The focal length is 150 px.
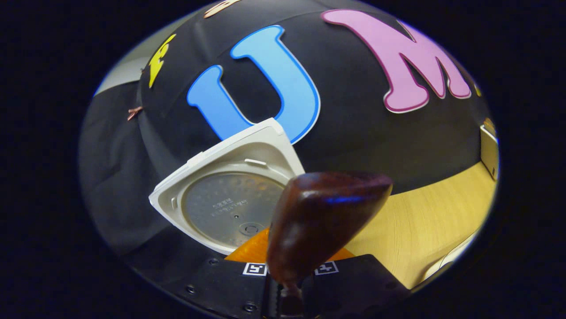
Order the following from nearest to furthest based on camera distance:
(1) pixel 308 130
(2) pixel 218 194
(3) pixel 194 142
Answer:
(2) pixel 218 194 < (1) pixel 308 130 < (3) pixel 194 142

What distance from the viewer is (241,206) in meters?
0.170

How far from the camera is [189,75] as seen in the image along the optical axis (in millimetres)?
224

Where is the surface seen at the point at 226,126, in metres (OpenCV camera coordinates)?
(-0.138, -0.102, 0.309)

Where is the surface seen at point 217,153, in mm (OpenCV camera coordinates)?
(-67, -13, 132)

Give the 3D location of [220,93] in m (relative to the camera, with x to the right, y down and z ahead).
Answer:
(-0.138, -0.175, 0.251)

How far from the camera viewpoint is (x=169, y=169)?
0.530m

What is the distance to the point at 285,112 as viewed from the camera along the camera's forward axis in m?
0.252

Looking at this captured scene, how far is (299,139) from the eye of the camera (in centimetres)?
28.4

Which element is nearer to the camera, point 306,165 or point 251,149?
point 251,149

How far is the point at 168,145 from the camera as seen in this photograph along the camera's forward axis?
41.9cm

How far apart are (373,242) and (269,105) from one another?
47.5 centimetres

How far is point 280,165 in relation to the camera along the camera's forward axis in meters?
0.155

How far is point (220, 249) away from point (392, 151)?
1.387 feet

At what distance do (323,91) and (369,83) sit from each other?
8.9 centimetres

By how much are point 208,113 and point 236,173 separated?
0.247m

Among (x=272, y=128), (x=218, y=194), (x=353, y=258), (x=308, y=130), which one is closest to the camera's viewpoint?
(x=353, y=258)

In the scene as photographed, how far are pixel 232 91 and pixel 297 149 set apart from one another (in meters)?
0.201

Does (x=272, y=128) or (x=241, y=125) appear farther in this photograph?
(x=241, y=125)

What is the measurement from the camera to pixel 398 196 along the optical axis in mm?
370

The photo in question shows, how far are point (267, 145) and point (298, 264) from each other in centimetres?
11.5

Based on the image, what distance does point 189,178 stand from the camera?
14.1 cm

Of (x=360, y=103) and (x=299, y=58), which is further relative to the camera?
(x=360, y=103)
